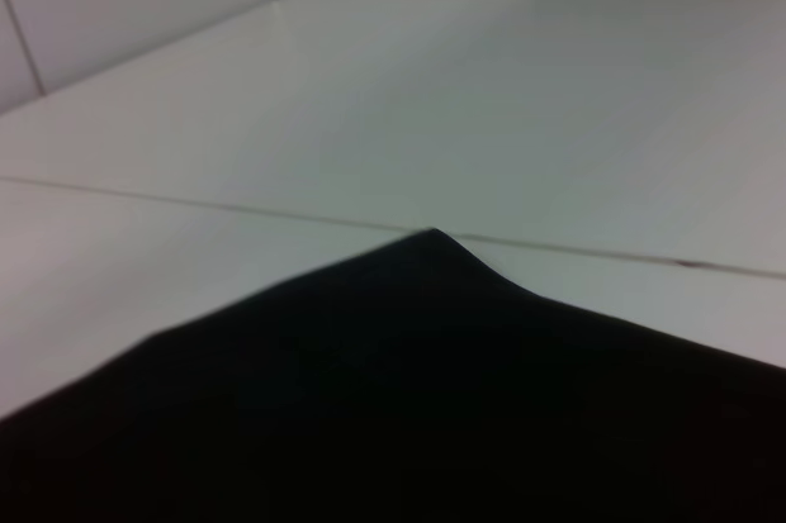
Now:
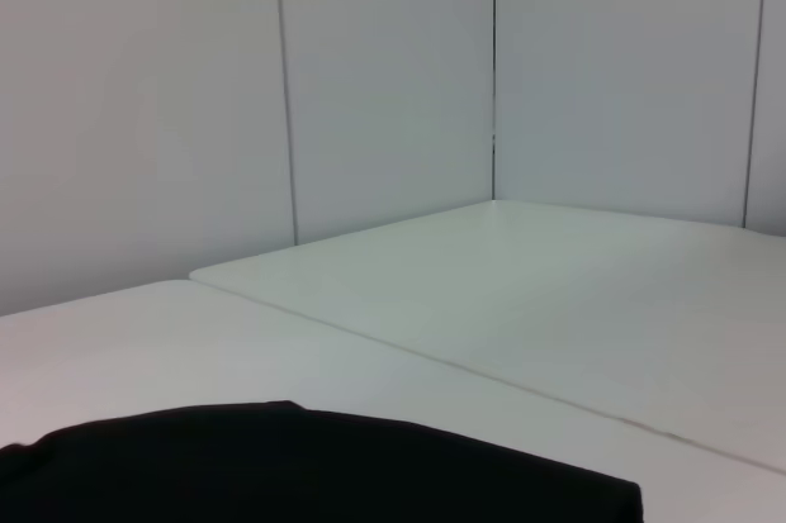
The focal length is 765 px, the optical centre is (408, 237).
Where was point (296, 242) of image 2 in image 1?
[40, 93]
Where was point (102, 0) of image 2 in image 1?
out of view
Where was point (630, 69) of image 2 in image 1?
out of view
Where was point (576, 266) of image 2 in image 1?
[368, 59]
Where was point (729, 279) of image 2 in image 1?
[527, 42]
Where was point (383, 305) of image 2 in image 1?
[148, 150]
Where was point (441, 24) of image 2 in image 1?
out of view
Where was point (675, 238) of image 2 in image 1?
[470, 7]
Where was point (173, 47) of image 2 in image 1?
out of view
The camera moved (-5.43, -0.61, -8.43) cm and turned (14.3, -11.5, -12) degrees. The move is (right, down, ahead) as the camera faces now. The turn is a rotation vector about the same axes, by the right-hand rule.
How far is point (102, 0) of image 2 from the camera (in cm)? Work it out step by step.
Match in image 1: out of view, so can't triangulate
Estimated depth ≈ 80.4 cm
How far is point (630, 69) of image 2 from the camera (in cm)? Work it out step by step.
Match in image 1: out of view, so can't triangulate
Estimated depth ≈ 108.1 cm
